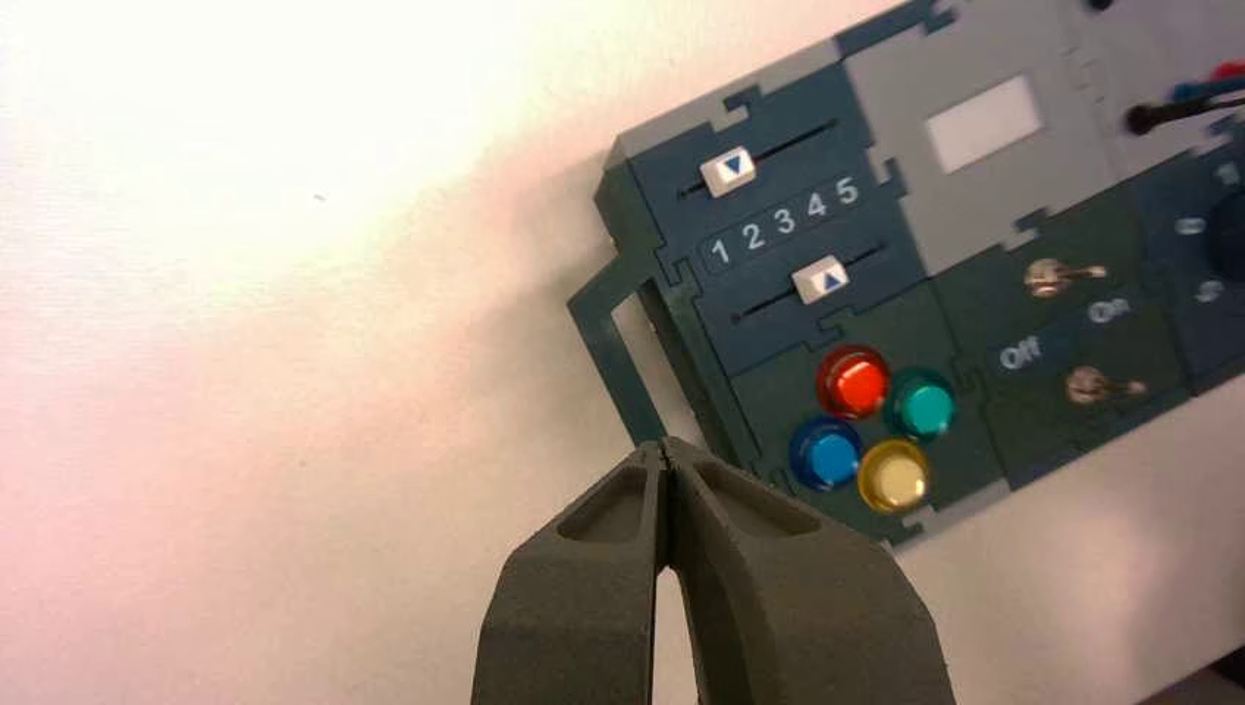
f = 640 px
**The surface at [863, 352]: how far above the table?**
9.0 cm

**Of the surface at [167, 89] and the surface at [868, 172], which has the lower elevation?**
the surface at [167, 89]

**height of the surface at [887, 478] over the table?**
9.5 cm

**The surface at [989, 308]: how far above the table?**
8.7 cm

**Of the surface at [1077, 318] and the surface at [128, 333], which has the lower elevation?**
the surface at [128, 333]

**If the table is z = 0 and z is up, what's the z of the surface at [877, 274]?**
8.7 cm

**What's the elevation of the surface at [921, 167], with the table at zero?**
8.6 cm

